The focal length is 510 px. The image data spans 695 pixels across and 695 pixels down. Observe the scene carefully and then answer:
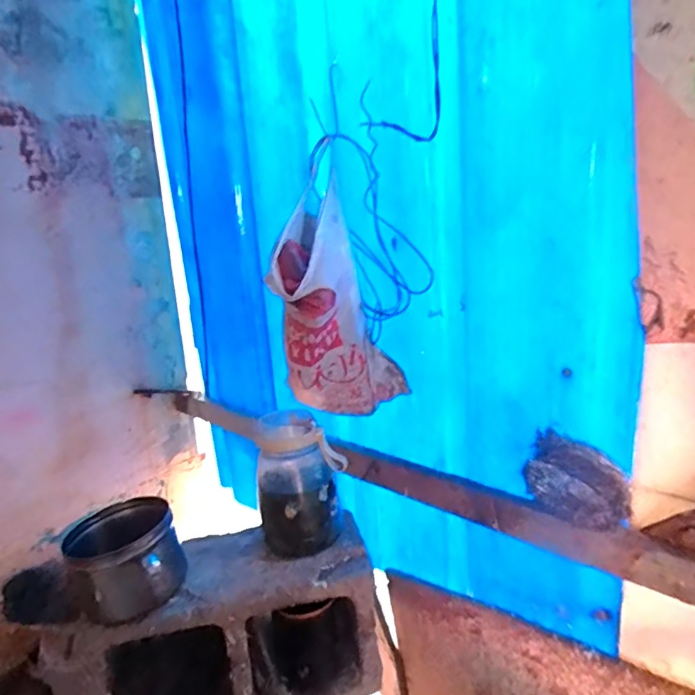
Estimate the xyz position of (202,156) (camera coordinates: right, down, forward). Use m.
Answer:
(-0.287, -0.377, 1.002)

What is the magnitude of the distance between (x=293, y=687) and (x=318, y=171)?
719 millimetres

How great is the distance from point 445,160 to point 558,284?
0.216 meters

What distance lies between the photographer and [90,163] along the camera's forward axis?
3.423ft

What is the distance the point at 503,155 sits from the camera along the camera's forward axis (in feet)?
1.978

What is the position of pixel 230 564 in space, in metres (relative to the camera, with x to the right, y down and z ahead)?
(-0.164, 0.304, 0.712)

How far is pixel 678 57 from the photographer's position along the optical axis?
436 mm

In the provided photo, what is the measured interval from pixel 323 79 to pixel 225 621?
0.760m

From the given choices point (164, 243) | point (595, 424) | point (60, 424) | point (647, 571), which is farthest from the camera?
point (164, 243)

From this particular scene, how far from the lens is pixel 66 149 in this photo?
100.2 centimetres

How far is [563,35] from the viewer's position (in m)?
0.532

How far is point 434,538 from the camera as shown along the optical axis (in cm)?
82.5

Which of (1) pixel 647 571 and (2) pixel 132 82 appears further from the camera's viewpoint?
(2) pixel 132 82

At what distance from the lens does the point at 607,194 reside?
0.547 m

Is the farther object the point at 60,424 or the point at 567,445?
the point at 60,424

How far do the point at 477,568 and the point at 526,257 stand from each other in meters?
0.486

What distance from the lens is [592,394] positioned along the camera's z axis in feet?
1.992

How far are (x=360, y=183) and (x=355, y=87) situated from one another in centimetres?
13.0

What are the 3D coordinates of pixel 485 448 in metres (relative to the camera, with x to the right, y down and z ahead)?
(0.197, 0.144, 0.728)

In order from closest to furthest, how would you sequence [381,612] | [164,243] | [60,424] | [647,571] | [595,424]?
[647,571] → [595,424] → [381,612] → [60,424] → [164,243]

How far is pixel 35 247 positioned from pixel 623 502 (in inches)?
41.20

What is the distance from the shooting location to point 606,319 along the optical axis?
22.76 inches

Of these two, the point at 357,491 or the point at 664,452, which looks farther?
the point at 357,491
